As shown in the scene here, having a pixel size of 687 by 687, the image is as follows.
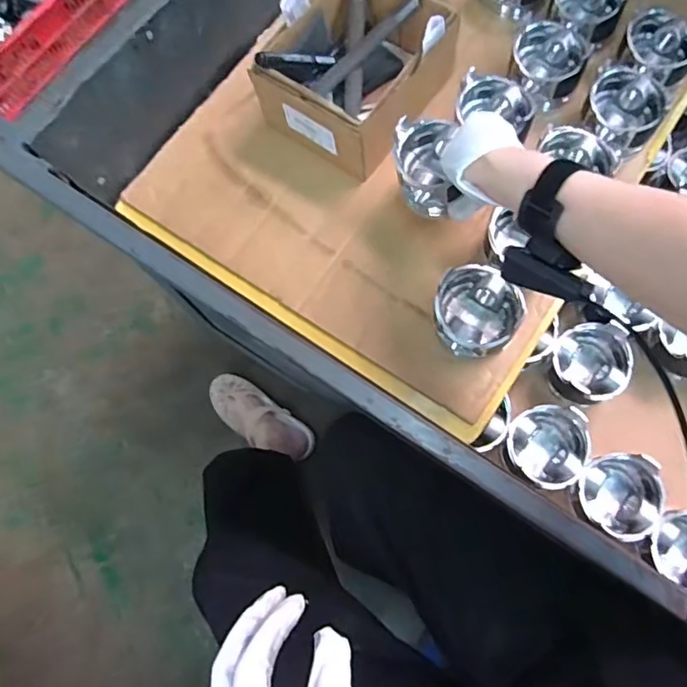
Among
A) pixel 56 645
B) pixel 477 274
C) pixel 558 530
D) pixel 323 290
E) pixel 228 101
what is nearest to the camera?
pixel 558 530

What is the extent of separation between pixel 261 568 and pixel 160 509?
55.8 centimetres

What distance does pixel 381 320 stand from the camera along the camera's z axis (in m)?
0.59

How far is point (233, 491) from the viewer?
746 mm

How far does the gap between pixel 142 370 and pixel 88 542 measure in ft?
1.21

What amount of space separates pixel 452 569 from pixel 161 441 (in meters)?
0.80

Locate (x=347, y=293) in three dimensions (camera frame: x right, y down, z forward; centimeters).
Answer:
(0.7, -5.6, 60.2)

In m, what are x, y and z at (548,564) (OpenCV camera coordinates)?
(0.180, 0.193, 0.460)

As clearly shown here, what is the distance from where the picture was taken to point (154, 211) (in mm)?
656

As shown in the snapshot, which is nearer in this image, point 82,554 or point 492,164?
point 492,164

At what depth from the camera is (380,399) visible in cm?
42.9

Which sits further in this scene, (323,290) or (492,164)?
(323,290)

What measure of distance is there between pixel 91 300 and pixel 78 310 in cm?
3.5

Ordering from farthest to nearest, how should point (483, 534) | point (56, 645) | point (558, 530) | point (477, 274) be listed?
1. point (56, 645)
2. point (477, 274)
3. point (483, 534)
4. point (558, 530)

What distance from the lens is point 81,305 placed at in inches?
49.66

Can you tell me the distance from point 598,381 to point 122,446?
0.92 metres

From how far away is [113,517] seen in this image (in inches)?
43.51

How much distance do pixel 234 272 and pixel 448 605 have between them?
408 mm

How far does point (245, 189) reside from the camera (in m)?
0.66

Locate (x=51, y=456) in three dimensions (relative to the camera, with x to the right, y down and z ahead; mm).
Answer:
(-582, 227, 1151)

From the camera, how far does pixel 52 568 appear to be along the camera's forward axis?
1103mm

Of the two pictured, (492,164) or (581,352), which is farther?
(581,352)

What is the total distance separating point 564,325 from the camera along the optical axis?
63.3 centimetres
